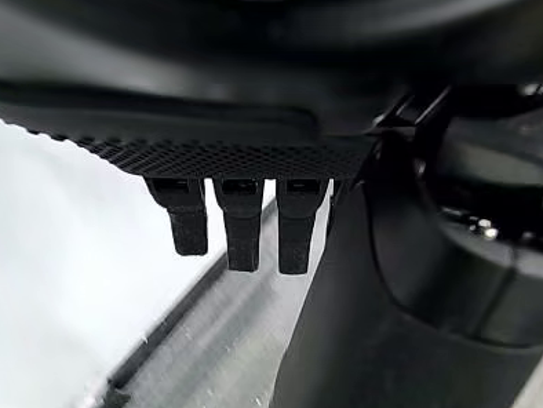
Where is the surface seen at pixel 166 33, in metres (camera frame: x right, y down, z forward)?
(-0.013, -0.021, 0.057)

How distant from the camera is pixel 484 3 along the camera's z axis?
0.05 meters

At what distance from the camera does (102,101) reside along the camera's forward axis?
0.07 meters

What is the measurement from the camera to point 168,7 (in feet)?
0.18

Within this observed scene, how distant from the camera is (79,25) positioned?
57mm

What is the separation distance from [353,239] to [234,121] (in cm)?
2.6

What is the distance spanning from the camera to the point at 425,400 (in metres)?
0.06

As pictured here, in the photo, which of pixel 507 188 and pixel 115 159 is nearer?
pixel 507 188

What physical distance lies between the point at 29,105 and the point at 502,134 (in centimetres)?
6.9

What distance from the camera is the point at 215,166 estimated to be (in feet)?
0.28

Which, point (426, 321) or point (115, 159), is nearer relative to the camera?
point (426, 321)

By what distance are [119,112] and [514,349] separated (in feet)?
0.23

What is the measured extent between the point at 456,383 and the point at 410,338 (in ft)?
0.04

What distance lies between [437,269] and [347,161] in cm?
2.6

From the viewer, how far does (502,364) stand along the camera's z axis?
6.0 centimetres

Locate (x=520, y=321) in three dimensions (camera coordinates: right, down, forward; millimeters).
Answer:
(35, 17, 57)

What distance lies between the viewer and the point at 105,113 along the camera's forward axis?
0.224 feet

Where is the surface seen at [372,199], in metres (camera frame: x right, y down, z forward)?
(0.015, -0.001, 0.064)

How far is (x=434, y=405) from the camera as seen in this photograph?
6.4 cm
